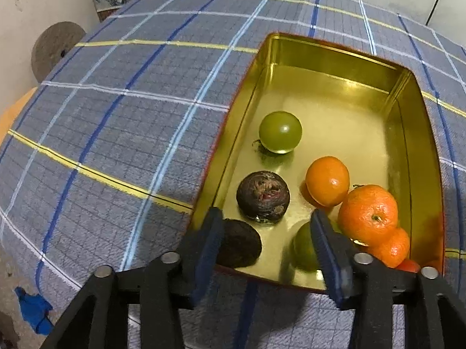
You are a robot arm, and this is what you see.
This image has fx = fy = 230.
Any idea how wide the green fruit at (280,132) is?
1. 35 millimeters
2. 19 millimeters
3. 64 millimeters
1
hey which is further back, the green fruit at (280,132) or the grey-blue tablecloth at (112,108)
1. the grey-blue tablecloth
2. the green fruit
1
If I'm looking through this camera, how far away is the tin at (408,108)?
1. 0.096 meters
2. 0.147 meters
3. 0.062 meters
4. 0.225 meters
4
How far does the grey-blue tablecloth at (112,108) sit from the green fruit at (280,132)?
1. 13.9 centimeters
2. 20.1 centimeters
2
